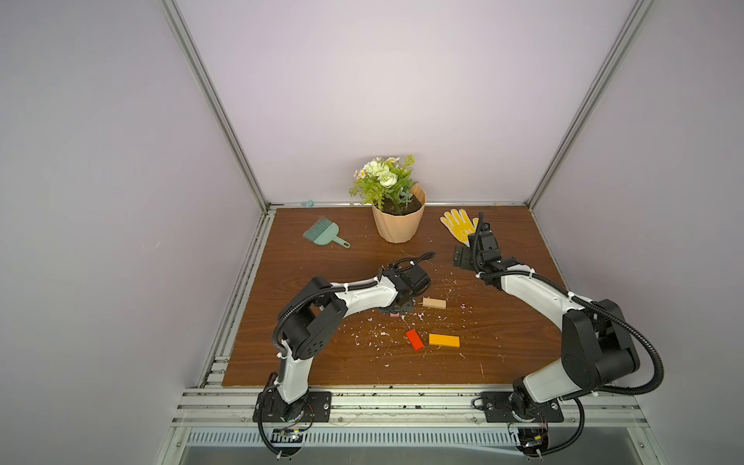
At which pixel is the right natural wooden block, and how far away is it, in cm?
(436, 303), 93.2 cm
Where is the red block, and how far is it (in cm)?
(414, 338), 86.1 cm
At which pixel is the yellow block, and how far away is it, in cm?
(442, 339), 85.7 cm
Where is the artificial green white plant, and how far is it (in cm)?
(391, 187), 87.6 cm
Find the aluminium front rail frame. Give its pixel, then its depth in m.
(353, 408), 0.766 m
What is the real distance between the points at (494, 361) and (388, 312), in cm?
34.3
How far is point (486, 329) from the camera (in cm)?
88.8
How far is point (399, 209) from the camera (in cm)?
106.1
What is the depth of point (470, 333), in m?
0.877
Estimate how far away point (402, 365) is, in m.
0.819
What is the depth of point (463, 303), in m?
0.940
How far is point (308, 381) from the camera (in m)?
0.650
